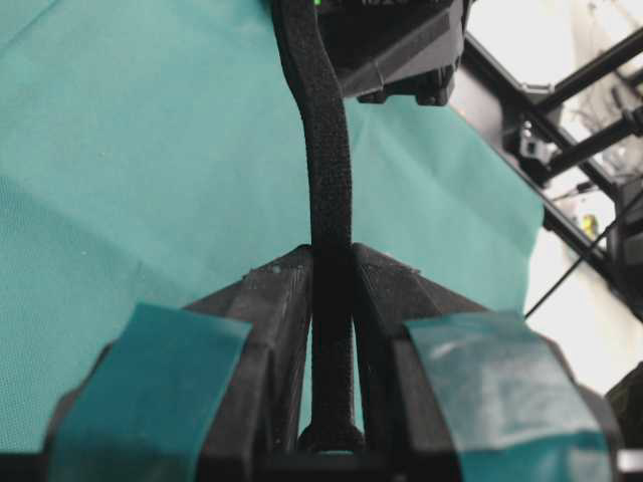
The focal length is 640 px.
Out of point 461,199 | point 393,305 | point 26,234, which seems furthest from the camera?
point 461,199

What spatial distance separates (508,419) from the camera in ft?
0.221

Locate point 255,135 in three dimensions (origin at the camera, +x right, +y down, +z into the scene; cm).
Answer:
(-4.0, -7.5, 47.2)

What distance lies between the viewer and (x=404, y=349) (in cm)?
8.1

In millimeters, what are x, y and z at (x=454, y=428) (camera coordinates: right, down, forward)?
(15, 20, 67)

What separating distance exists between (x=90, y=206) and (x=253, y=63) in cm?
21.4

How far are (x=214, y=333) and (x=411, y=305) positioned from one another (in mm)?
33

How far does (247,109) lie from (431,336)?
41.7 centimetres

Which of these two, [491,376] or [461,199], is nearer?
[491,376]

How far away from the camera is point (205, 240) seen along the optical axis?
395mm

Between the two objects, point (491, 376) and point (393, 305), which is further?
point (393, 305)

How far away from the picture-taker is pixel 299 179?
1.577 ft

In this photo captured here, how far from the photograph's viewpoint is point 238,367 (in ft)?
0.253

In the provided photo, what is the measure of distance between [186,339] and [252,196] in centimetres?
36.2

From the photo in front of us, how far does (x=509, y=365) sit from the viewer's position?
7.6 centimetres

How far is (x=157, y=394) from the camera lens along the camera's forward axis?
0.071 m

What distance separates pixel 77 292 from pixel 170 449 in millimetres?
283

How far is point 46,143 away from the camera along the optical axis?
35.5cm

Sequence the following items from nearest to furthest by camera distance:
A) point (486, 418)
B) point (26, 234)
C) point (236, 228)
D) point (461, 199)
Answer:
point (486, 418)
point (26, 234)
point (236, 228)
point (461, 199)

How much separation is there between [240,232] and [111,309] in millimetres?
109

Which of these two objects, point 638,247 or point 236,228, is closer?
point 236,228

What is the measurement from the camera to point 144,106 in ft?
1.360

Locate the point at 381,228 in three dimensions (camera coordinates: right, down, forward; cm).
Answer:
(5.7, -0.7, 51.6)
